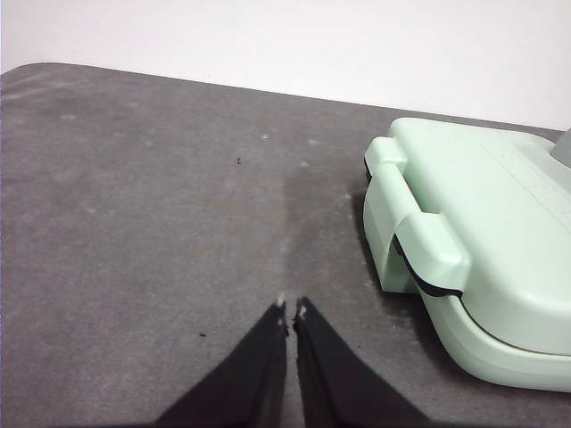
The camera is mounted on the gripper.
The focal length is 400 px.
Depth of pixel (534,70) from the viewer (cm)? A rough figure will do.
70 cm.

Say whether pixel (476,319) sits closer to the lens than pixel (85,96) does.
Yes.

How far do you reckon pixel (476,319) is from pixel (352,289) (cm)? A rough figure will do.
~11 cm

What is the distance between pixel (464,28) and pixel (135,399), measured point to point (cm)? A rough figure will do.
69 cm

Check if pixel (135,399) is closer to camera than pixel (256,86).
Yes.

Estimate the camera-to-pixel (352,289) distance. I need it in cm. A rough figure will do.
Looks like 31 cm.

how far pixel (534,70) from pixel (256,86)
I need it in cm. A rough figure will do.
Around 48 cm, point to point.

